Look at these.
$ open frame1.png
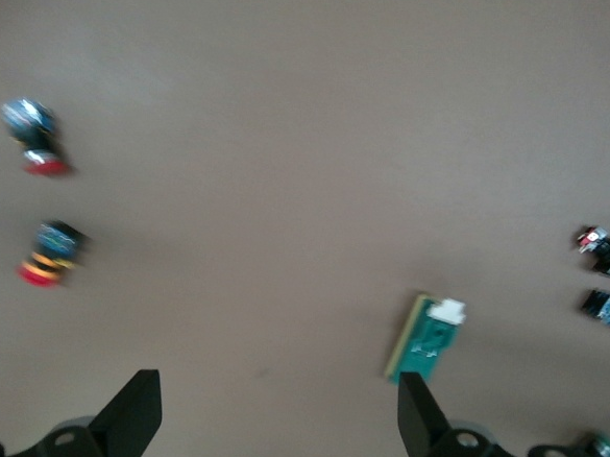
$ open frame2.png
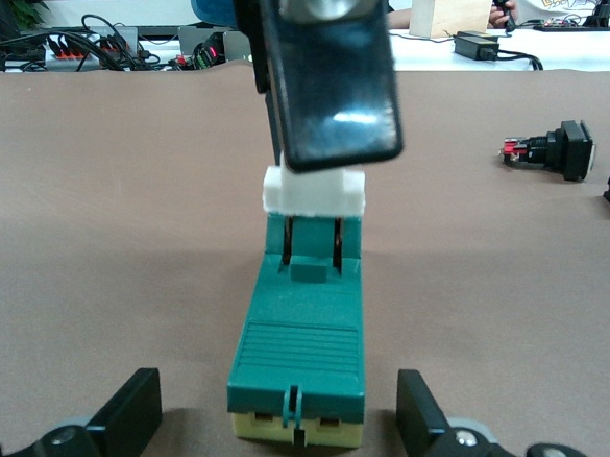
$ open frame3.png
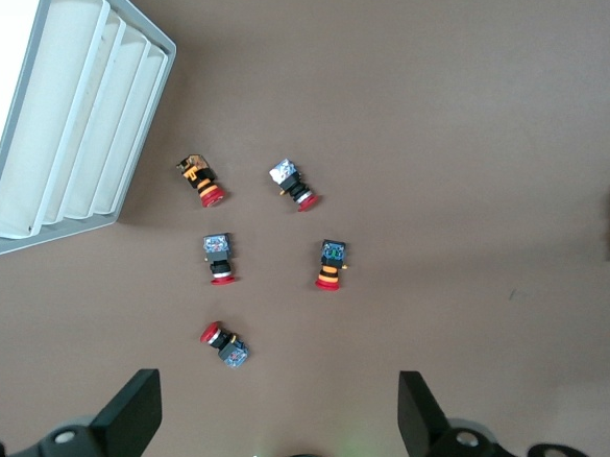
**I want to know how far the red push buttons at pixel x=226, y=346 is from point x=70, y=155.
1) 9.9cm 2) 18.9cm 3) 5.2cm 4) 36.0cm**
4

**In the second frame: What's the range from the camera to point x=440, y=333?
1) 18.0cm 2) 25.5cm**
1

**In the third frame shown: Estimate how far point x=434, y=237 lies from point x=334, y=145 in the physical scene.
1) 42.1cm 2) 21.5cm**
2

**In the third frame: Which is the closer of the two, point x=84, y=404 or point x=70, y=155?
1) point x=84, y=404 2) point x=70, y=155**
2

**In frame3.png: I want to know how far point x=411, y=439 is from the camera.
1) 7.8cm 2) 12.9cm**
2

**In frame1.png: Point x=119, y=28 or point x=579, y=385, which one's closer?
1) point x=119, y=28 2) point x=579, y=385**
1

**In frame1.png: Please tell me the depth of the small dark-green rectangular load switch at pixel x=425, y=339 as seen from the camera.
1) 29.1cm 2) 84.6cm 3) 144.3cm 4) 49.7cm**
4

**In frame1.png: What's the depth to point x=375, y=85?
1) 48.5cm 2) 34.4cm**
1

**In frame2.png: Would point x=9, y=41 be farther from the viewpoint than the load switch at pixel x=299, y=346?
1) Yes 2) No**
1

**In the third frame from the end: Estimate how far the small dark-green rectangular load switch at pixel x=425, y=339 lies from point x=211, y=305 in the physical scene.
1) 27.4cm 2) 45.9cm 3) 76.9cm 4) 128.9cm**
1

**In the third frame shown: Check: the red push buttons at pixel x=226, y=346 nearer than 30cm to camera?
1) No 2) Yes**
1

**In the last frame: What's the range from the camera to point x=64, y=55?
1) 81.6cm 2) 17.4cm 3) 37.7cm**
3

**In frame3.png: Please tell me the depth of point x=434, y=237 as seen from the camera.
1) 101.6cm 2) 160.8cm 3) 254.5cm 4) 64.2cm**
4

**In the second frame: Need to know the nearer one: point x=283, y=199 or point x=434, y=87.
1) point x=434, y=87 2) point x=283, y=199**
2

